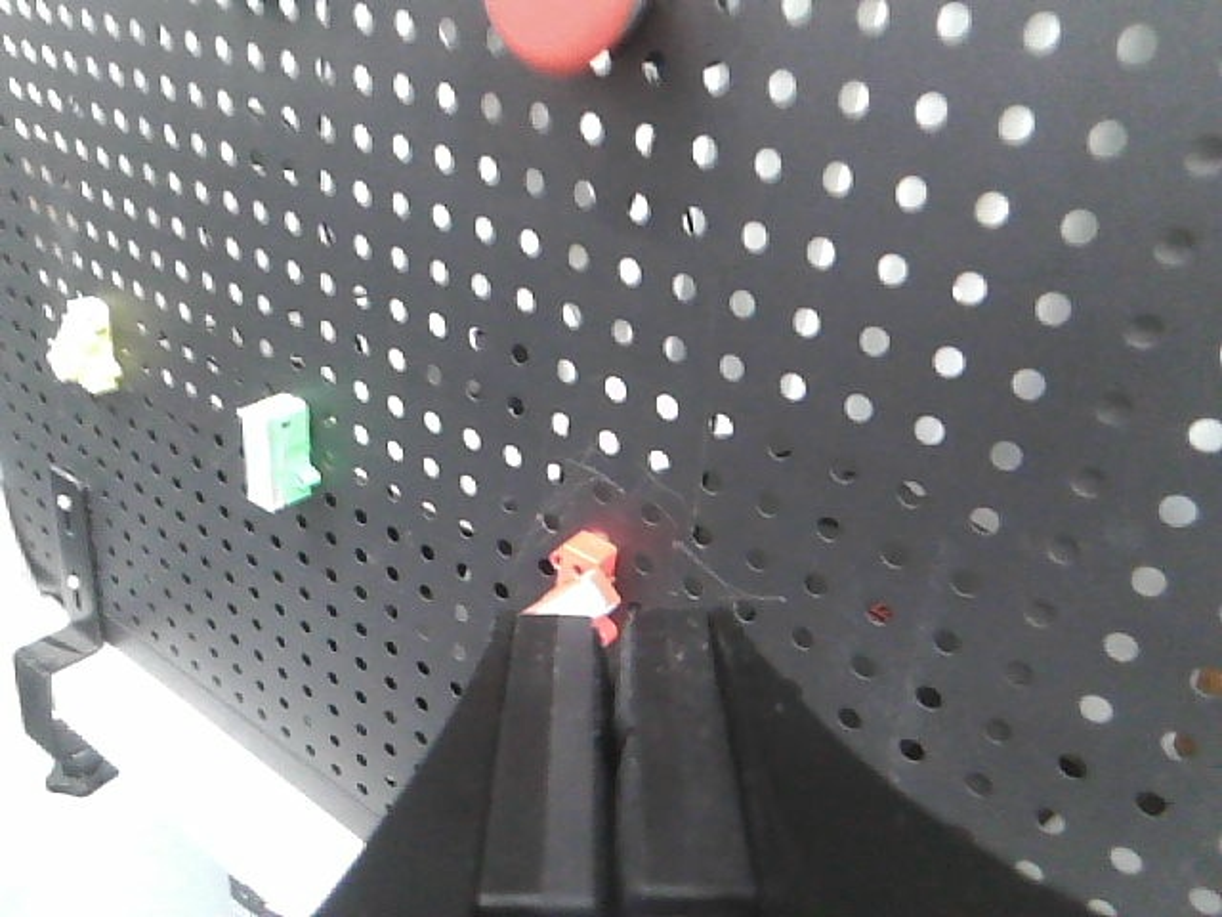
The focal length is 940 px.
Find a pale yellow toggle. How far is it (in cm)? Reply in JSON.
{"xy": [86, 344], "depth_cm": 37.8}
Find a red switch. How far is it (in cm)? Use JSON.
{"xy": [583, 575], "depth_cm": 25.5}
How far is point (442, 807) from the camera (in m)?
0.076
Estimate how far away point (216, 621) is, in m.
0.405
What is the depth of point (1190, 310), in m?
0.172
